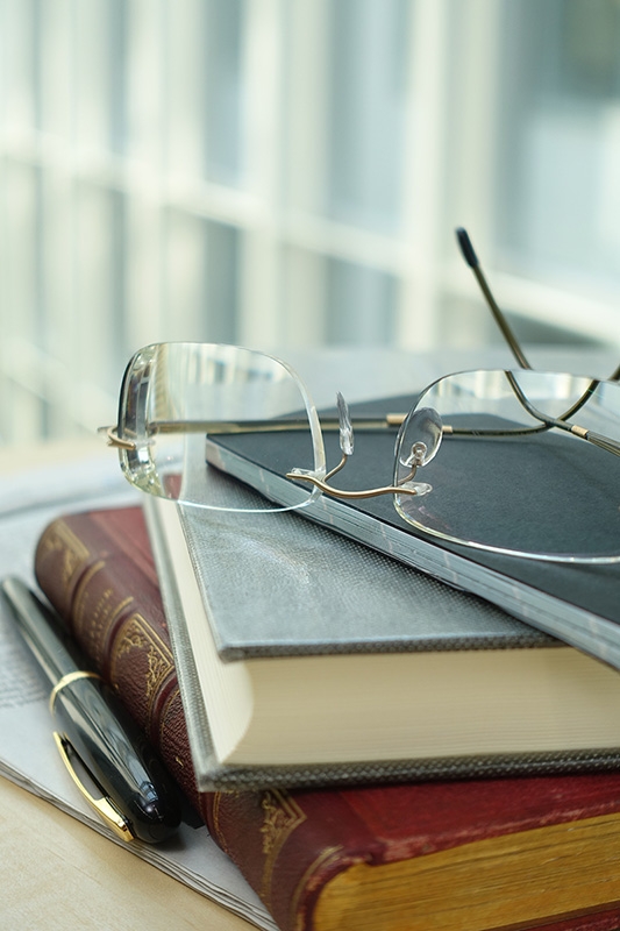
Give me the width of the pen clip located at column 95, row 803, please. Measure in centimetres. Leave out the unit.
Answer:
0.4
Give your best guess for how wide the eyeglass nose pad located at column 422, row 438 is. Measure in centimetres. Leave out the unit.
Answer:
0.8
I want to know how far the book spine located at column 119, row 623 is from the camera. Measure in centimetres. Leave out the unit.
Answer:
38.8
Of the two, the pen clip located at column 95, row 803 and the eyeglass temple arm located at column 490, row 297, which is closest to the camera?
Answer:
pen clip
Tell me the actual length of the eyeglass nose pad located at column 422, row 438. Measure in centimetres. Leave out the unit.
Answer:
1.5
